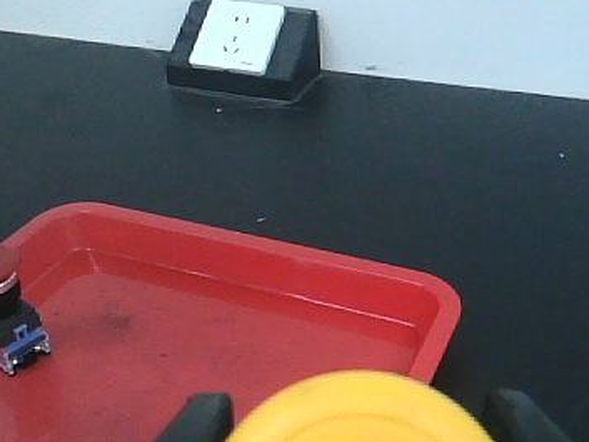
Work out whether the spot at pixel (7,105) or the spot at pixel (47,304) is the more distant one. spot at pixel (7,105)
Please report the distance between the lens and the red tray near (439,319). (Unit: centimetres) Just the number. 51.5
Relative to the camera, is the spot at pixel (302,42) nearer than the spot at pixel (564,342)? Nope
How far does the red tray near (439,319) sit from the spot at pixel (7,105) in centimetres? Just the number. 57.8
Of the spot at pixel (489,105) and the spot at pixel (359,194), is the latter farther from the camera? Nope
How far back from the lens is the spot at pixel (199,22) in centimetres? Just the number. 92.4
